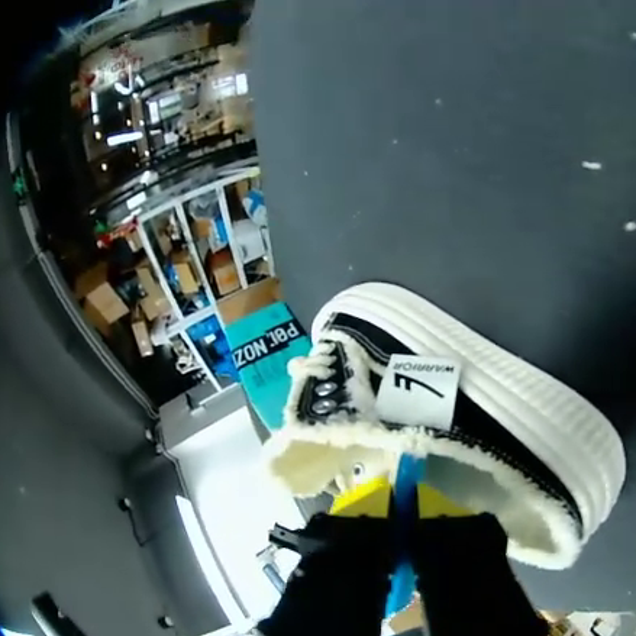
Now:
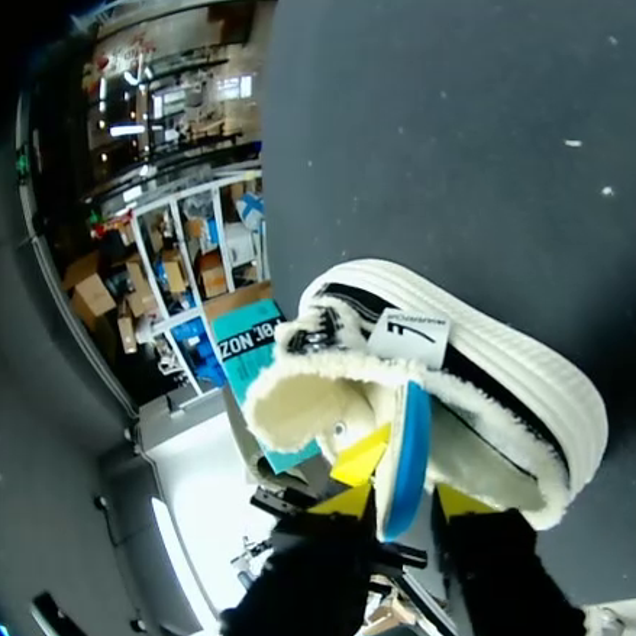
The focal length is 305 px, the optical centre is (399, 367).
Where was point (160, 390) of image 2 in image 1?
[179, 389]
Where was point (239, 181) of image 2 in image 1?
[243, 179]
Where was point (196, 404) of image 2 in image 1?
[216, 401]
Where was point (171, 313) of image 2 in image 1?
[185, 313]
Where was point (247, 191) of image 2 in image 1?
[251, 188]
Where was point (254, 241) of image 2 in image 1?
[263, 236]
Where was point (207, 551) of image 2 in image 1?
[233, 545]
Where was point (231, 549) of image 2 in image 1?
[256, 543]
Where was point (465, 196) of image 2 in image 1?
[471, 220]
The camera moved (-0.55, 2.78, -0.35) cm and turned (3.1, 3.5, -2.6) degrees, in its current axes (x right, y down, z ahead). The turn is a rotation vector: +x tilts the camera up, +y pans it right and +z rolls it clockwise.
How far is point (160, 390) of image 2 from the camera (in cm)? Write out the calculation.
Same point in image 1: (179, 389)
Lens distortion: too large to triangulate
Depth by eye ≈ 333.1 cm
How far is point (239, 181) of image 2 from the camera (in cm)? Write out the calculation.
Same point in image 1: (243, 179)
Lens distortion: too large to triangulate
Depth by eye ≈ 193.9 cm
